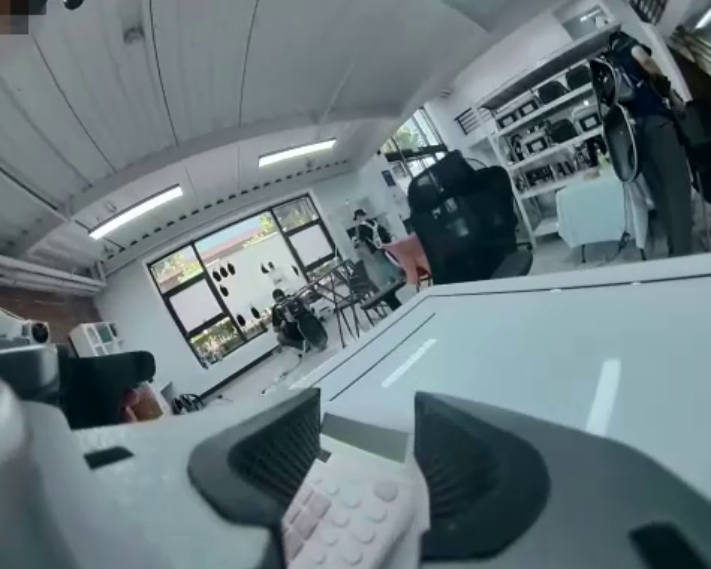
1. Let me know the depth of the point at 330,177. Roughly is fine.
Around 448 centimeters.
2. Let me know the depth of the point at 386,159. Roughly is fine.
Around 521 centimeters.
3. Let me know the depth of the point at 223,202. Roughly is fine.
Around 363 centimeters.
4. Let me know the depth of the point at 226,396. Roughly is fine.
Around 314 centimeters.
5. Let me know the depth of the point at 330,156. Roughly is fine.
Around 401 centimeters.
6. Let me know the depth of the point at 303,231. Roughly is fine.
Around 443 centimeters.
